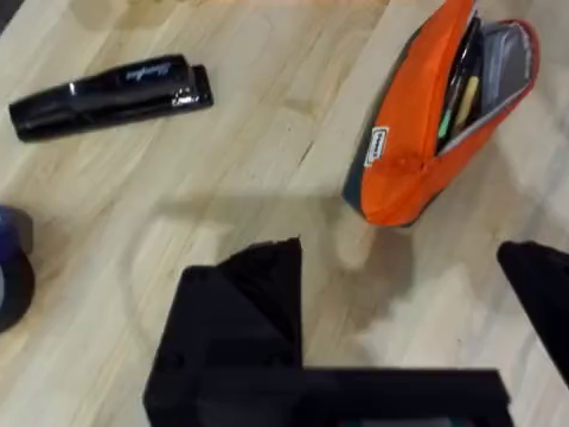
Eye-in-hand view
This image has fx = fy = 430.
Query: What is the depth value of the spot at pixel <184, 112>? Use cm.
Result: 42.9
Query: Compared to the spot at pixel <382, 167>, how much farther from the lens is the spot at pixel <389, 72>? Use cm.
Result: 7.1
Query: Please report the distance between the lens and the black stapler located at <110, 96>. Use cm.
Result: 38.2
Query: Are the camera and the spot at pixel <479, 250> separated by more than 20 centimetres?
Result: yes
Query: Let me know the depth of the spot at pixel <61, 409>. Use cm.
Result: 39.6
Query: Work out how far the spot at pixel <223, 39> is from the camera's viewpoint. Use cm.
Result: 44.2
